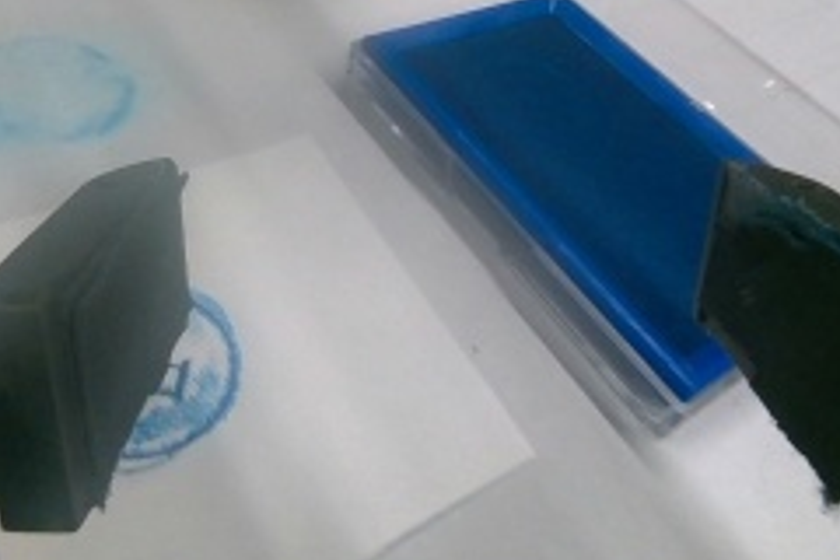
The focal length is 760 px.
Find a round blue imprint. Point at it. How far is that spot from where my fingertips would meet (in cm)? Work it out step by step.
Where the fingertips would meet: pixel (443, 230), depth ≈ 11.2 cm
Round blue imprint: pixel (190, 404), depth ≈ 15.8 cm
Forward = object depth - fingertip depth = 15.8 - 11.2 = 4.6 cm
Right of the fingertips ≈ -4.9 cm
Down from the fingertips ≈ 3.9 cm
Total distance = √(forward² + right² + down²) = √(4.6² + (-4.9)² + 3.9²) = 7.8 cm
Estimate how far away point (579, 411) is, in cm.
17.4
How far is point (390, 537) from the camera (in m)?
0.147
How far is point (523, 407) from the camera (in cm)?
17.2
